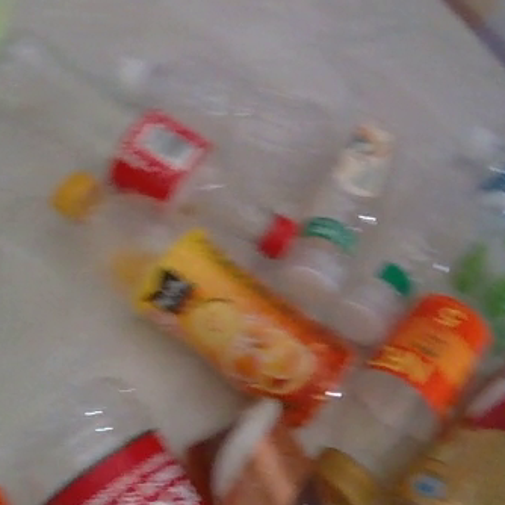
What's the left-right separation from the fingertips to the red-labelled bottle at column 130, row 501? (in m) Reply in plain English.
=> Maybe 0.066m to the left.
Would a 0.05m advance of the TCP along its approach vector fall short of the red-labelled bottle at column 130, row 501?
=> yes
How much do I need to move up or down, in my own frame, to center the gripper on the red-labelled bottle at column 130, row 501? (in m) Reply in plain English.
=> Move 0.153m down.
